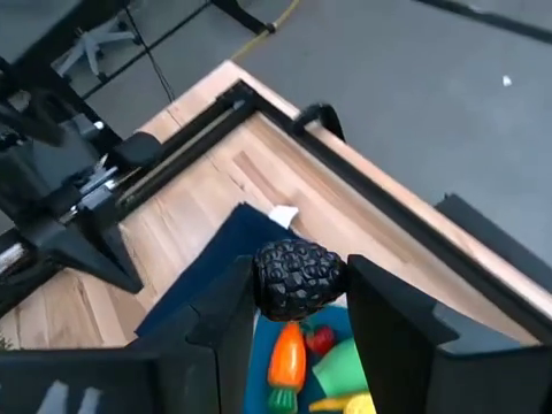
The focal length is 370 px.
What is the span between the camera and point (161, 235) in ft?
1.935

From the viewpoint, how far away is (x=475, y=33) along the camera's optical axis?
175.1cm

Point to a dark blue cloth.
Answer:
[222,259]

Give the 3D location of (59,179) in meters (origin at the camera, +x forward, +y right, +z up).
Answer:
(0.254, -0.150, 0.019)

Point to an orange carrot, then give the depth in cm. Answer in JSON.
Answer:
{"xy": [286, 353], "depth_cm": 39.5}

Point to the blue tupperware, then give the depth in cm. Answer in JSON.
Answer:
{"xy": [265, 359], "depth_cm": 39.8}

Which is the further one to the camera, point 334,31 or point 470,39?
point 334,31

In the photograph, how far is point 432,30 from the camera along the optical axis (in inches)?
73.08

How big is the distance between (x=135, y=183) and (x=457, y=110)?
1.399 meters

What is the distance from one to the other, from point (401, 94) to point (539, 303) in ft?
4.913

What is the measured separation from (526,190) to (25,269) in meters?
1.476

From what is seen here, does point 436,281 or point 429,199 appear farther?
point 429,199

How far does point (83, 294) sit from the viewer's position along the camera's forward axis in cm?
57.7

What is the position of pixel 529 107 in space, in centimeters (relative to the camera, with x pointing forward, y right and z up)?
(146.4, 98.9, 38.8)

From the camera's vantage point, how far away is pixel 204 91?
0.744 metres

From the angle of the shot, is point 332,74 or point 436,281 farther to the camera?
point 332,74

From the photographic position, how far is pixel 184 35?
2.619m

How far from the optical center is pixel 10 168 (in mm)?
238

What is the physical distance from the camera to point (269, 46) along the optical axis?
7.260 ft

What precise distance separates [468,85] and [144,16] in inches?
99.75
